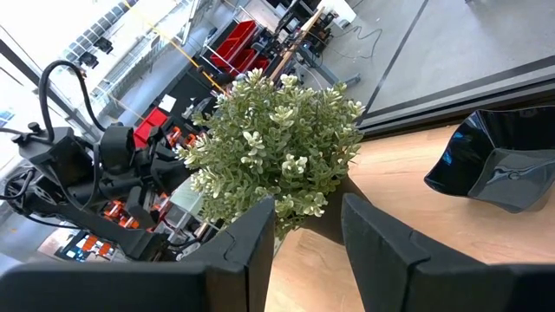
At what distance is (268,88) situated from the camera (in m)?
0.27

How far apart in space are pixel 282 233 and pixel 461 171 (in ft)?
0.58

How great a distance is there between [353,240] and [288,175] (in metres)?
0.15

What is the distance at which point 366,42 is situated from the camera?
11.103ft

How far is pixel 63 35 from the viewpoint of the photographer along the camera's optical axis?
2.89 meters

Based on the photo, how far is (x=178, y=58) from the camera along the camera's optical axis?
12.327ft

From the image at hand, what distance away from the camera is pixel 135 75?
3.59 metres

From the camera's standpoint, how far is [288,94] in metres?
0.27

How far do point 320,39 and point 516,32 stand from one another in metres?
2.24

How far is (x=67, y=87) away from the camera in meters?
3.19

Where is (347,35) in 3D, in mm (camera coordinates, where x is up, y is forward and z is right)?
(1708, 3904, 968)

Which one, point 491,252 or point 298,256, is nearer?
point 491,252

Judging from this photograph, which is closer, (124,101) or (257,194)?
(257,194)

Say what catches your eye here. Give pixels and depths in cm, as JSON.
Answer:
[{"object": "wavy plate", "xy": [503, 165], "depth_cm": 24.6}]

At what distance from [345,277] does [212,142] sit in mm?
207

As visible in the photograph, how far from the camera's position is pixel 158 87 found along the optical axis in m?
3.70

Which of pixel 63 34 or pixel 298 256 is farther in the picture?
pixel 63 34

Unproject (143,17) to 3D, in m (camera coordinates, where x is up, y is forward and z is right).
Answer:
(1.762, 3.513, -1.698)
